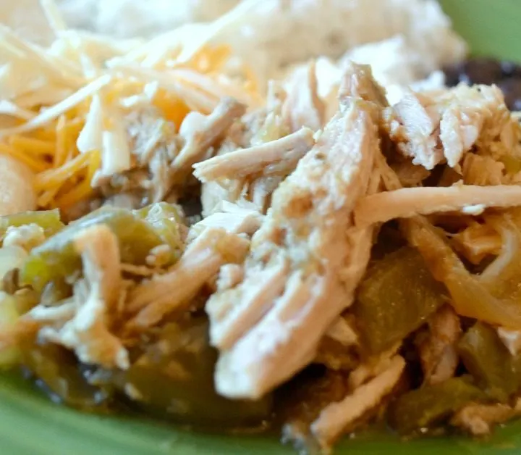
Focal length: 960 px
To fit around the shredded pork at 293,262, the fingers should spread 0.7 in.
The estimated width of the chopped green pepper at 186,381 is 0.6 in.
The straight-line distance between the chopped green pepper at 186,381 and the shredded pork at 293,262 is 1.0 in.
